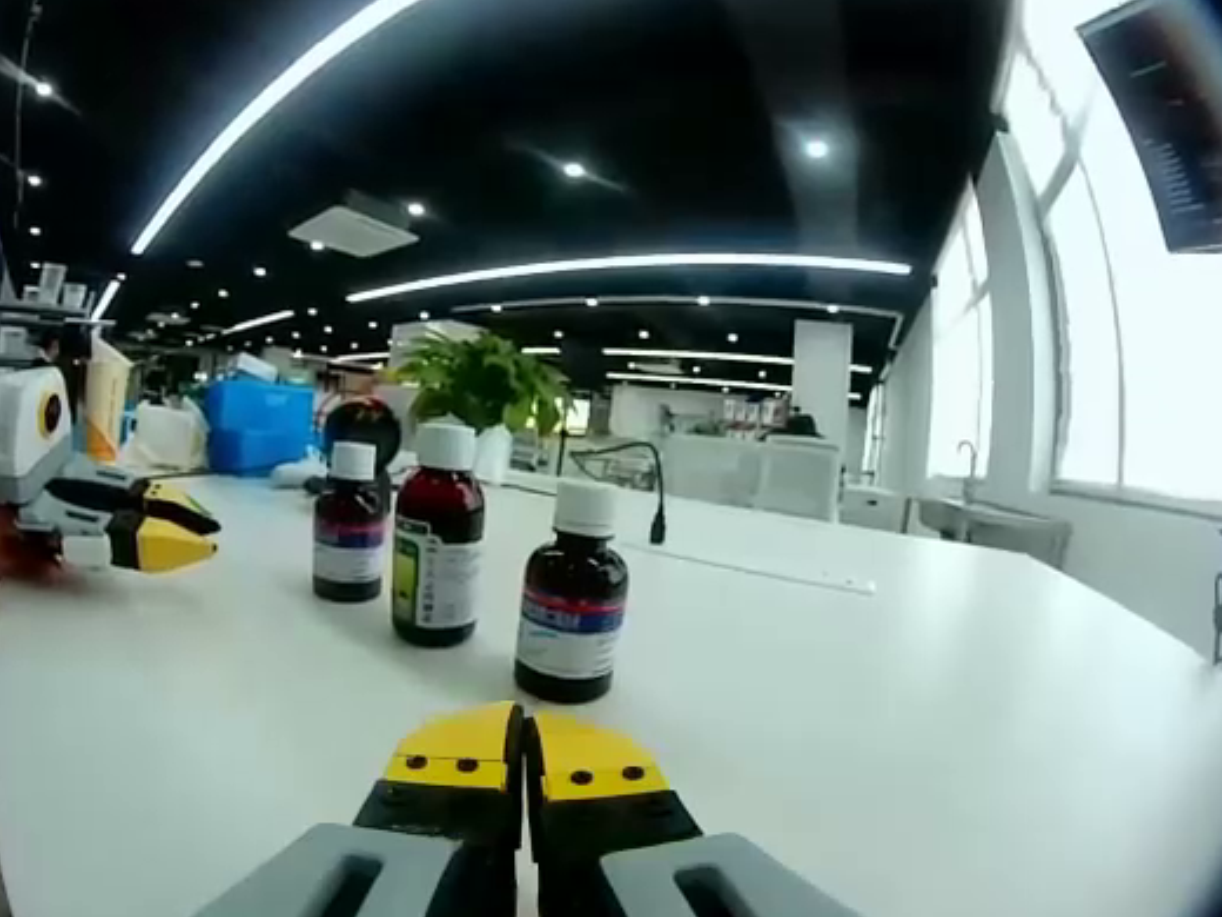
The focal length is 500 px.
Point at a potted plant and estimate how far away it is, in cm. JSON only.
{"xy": [485, 384], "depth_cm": 96.0}
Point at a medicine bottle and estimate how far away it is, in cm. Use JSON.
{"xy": [348, 504], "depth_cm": 29.3}
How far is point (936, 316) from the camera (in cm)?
309.3
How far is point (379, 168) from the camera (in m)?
3.159
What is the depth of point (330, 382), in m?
5.044
